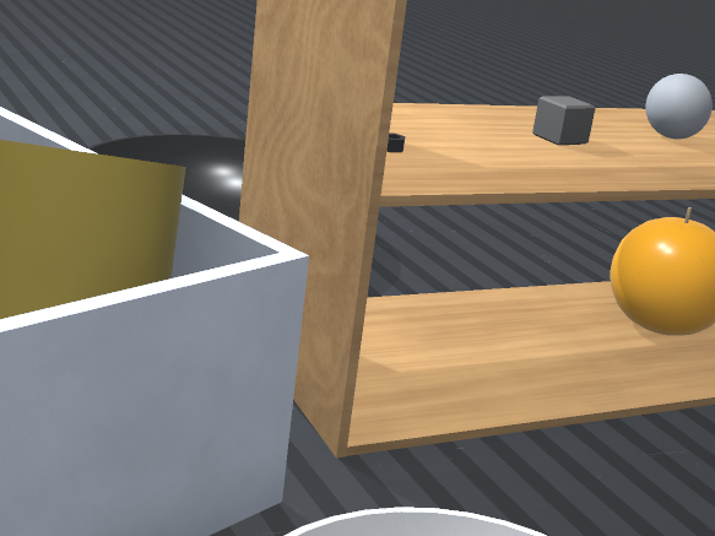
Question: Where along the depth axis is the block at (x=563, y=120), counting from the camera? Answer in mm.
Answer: 599

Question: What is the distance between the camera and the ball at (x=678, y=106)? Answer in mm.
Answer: 635

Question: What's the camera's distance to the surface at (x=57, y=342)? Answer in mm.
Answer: 365

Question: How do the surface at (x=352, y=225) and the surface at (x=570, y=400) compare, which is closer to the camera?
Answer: surface at (x=352, y=225)

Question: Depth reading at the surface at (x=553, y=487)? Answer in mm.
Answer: 523

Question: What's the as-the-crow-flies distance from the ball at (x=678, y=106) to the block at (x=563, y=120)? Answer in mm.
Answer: 86

